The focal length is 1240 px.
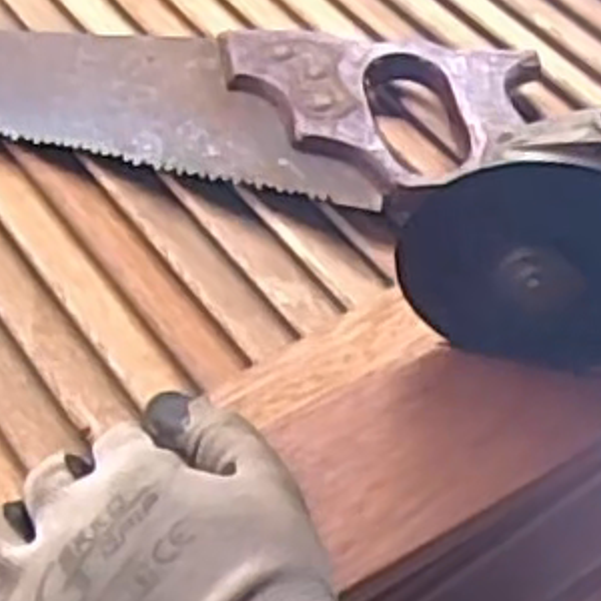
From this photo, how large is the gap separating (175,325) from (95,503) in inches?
6.68

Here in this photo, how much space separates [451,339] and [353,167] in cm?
12.2

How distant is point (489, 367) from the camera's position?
1.566 ft

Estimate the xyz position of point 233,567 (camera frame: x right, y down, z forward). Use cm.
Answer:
(-2.0, 7.7, 36.7)

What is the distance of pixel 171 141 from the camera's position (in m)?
0.580

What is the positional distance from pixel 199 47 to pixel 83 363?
192mm

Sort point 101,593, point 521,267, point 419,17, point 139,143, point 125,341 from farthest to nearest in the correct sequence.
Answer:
1. point 419,17
2. point 139,143
3. point 125,341
4. point 521,267
5. point 101,593

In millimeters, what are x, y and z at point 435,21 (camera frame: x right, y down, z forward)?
(73, -151, 667)

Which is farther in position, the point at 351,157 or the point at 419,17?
the point at 419,17

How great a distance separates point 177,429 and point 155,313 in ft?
0.384

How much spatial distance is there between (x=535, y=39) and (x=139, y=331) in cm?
27.8

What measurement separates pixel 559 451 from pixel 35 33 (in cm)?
34.5

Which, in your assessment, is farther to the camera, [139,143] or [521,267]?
[139,143]

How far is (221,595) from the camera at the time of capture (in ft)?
1.192

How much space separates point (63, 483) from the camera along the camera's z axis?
1.293ft

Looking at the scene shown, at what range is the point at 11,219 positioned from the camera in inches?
22.14

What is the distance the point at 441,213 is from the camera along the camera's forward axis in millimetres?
427

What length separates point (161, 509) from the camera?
1.217ft

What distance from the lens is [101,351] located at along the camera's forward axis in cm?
52.3

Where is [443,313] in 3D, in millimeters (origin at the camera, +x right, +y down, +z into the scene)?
(52, 4, 464)

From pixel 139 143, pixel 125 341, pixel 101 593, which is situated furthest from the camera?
pixel 139 143

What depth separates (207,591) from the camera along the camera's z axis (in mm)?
363

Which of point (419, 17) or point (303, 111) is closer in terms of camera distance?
point (303, 111)
